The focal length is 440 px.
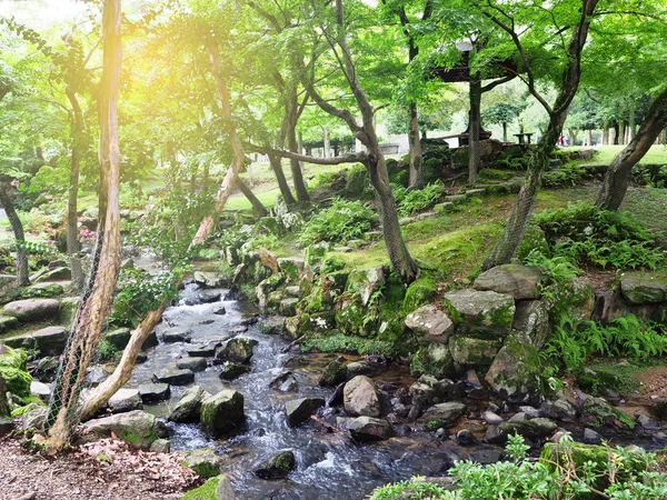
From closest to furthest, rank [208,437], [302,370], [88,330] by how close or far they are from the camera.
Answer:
[88,330] < [208,437] < [302,370]

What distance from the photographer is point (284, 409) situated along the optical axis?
870cm

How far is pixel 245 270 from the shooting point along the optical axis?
59.0 feet

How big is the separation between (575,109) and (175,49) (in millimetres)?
29823

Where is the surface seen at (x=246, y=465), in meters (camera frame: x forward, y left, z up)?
(7.04, 1.38, -3.41)

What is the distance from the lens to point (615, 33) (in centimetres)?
1206

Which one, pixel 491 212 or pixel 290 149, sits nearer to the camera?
pixel 491 212

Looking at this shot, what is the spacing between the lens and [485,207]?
1505 centimetres

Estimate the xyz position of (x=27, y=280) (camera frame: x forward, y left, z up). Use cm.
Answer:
(1562, 1077, -108)

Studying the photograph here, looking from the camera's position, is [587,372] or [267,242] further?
[267,242]

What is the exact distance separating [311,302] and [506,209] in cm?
710

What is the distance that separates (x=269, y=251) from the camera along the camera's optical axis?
1700 cm

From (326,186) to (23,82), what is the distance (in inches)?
546

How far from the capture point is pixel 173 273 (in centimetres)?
705

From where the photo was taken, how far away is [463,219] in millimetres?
14555

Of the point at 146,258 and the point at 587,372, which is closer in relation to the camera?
the point at 587,372

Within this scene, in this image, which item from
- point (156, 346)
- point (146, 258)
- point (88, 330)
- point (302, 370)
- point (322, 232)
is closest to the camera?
point (88, 330)

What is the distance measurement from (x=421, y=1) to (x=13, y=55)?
521 inches

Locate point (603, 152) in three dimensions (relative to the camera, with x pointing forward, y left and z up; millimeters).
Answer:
(20719, -12571, 4536)

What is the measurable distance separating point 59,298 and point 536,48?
16745mm

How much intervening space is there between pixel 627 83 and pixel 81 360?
1553 centimetres

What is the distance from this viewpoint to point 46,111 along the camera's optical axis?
572 inches

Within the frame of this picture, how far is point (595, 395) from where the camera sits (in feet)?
27.4
